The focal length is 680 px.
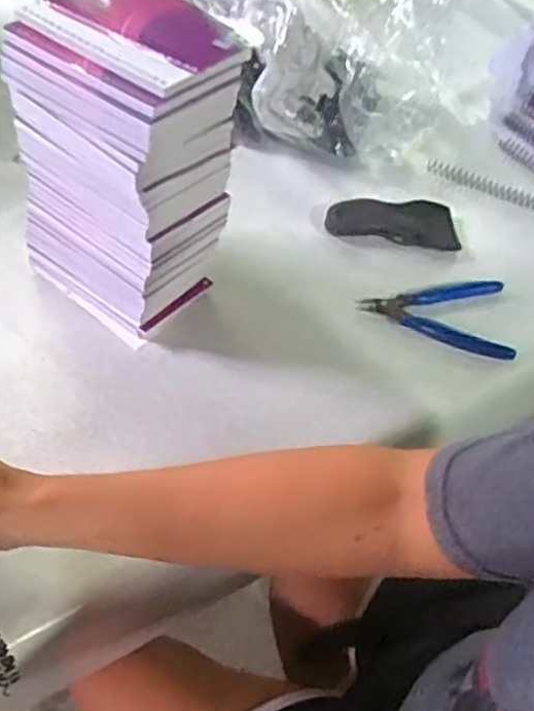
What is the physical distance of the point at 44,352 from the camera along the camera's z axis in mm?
510

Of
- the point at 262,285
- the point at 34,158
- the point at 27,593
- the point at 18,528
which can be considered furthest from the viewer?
the point at 262,285

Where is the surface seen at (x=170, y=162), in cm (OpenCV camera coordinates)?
(-6.0, -11.4, 42.1)

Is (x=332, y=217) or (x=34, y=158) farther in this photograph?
(x=332, y=217)

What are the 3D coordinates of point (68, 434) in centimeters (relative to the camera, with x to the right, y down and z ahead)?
(-14.2, 5.7, 46.8)

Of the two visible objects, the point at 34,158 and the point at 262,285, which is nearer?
the point at 34,158

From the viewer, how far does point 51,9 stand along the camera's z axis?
0.431 m

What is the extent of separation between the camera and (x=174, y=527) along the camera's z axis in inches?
13.99

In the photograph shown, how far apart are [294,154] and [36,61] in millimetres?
317

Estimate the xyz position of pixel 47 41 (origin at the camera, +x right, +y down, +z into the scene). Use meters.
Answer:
(-0.135, -0.189, 0.424)

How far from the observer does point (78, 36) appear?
1.382 feet

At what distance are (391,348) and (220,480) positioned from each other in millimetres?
242

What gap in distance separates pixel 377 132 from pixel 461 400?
0.265 m

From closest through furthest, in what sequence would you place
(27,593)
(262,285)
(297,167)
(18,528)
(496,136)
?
(18,528) → (27,593) → (262,285) → (297,167) → (496,136)

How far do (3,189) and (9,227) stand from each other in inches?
2.30

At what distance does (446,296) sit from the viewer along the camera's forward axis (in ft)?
1.959

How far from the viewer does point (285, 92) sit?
2.145ft

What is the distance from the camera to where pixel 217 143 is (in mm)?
451

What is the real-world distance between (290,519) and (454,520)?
0.268ft

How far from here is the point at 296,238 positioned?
25.08 inches

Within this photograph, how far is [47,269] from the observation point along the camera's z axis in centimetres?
55.7

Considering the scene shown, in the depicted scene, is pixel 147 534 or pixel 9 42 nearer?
pixel 147 534

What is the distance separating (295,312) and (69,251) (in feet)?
0.614
